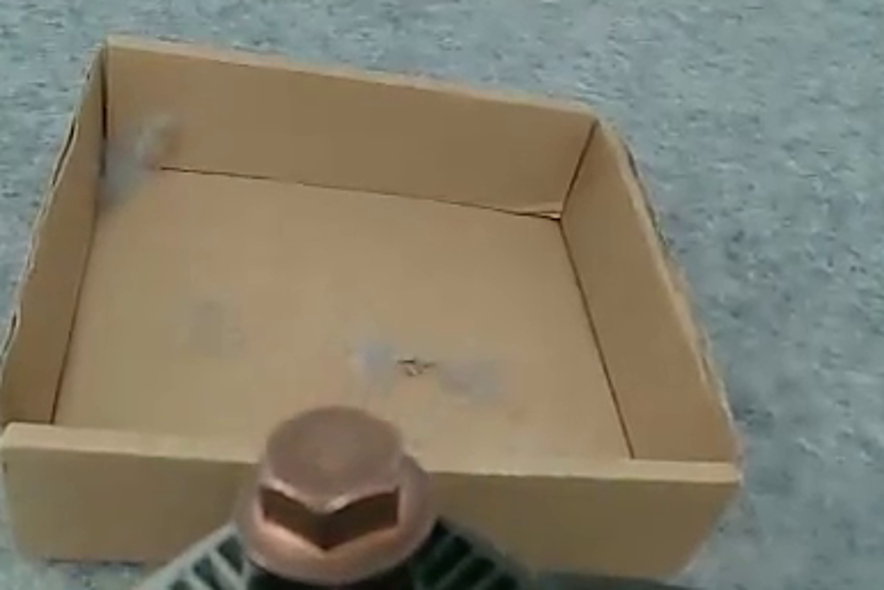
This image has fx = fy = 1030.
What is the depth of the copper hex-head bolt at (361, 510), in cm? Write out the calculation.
True size ≈ 2.0 cm
Edges: (261, 466), (425, 539)
Apparent size = √((425 - 261)² + (539 - 466)²) = 180 px
Distance = focal length × true size / apparent size = 1030 × 2.0 / 180 = 11.4 cm
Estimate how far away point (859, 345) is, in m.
0.398
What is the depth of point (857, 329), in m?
0.404
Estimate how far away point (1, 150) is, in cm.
38.6
